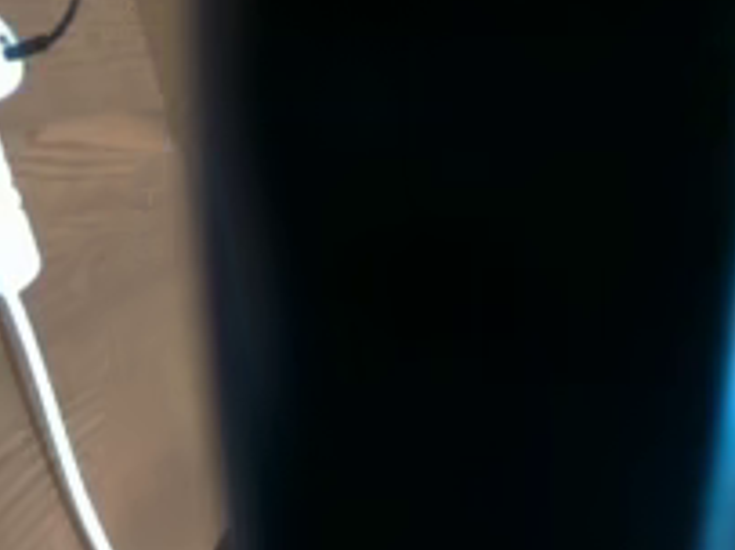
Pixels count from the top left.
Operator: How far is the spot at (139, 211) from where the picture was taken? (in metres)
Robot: Around 0.923 meters.
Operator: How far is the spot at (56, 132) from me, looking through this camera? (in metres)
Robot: Around 0.820 meters.
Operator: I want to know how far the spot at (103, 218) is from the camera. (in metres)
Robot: Around 0.862 meters.
